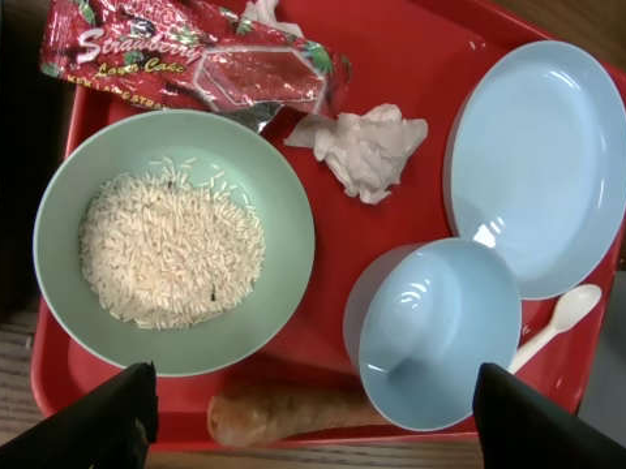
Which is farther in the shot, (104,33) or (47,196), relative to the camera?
(104,33)

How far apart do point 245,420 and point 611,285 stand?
13.07 inches

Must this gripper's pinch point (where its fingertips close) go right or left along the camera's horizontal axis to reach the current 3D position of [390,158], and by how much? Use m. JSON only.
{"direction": "right", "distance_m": 0.041}

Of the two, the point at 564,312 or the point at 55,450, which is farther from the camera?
the point at 564,312

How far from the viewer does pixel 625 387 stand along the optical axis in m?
0.357

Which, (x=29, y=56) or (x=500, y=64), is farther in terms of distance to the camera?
(x=500, y=64)

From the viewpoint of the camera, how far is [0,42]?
188 mm

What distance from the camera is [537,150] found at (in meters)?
0.318

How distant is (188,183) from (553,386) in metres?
0.346

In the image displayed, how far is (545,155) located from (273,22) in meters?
0.229

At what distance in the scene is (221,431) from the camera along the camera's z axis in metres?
0.220

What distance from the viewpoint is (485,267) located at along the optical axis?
0.875 ft

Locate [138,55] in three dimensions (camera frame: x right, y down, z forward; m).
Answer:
(-0.078, -0.081, 0.191)

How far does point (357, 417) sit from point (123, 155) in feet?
0.668

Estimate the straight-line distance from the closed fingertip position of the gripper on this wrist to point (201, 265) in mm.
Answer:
137

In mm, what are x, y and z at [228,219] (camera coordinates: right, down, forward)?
(-45, -8, 229)

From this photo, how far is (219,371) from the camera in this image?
0.246 m

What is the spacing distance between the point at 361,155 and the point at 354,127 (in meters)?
0.019

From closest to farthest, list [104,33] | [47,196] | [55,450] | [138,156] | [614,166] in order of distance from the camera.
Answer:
[55,450] → [47,196] → [104,33] → [138,156] → [614,166]

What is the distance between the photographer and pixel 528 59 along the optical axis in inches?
11.49

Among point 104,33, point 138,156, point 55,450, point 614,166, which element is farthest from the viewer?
point 614,166

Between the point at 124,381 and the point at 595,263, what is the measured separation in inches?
14.20

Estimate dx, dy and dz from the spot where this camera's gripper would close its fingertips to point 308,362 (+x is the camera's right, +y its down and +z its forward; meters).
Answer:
(-0.003, 0.047, 0.173)

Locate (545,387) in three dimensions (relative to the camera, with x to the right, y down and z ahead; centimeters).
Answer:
(20.1, 13.2, 35.8)

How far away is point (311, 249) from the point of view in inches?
8.14

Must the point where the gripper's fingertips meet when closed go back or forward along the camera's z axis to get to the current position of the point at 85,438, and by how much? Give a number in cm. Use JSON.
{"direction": "back", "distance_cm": 2.7}

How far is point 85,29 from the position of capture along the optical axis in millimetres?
185
